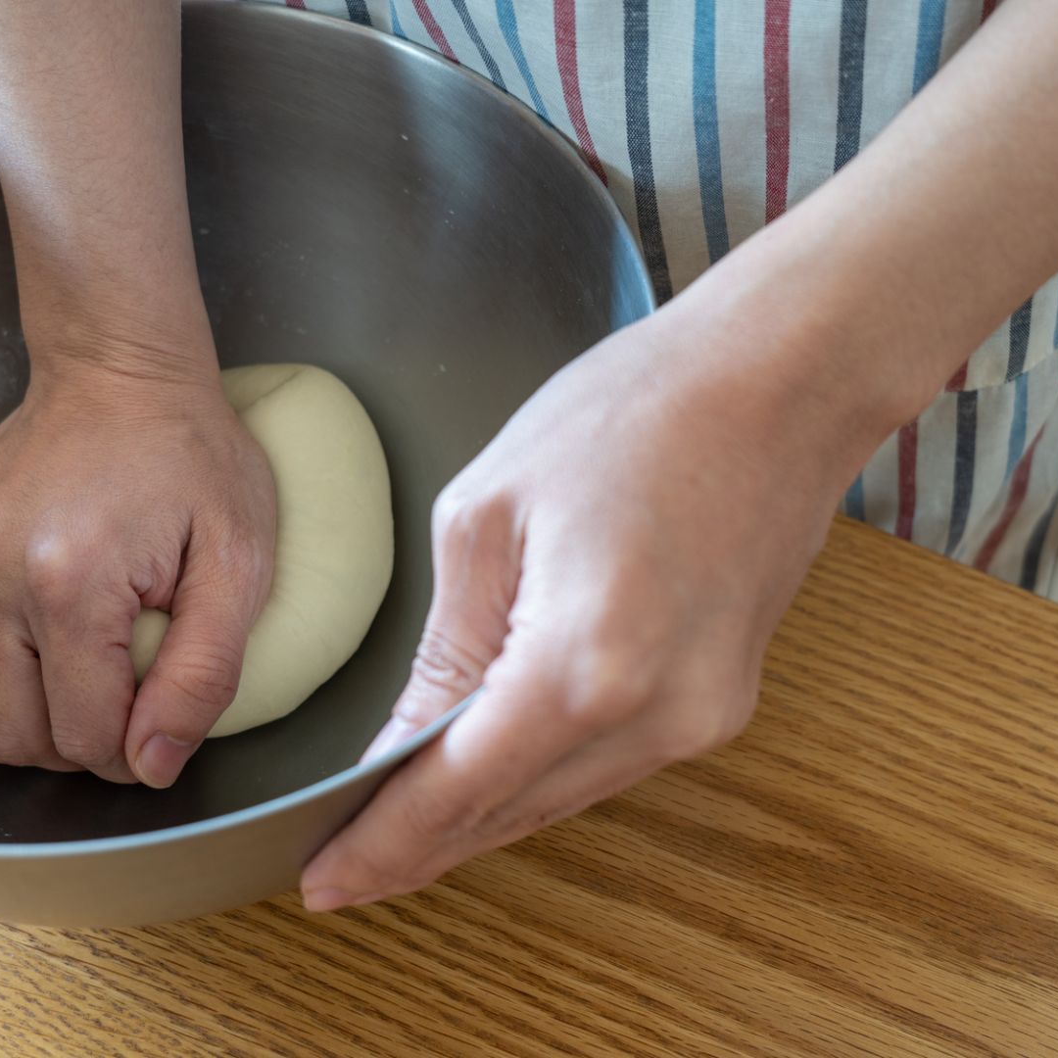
From this vantage point, how far off is the bread dough?
Answer: About 58.3 cm.
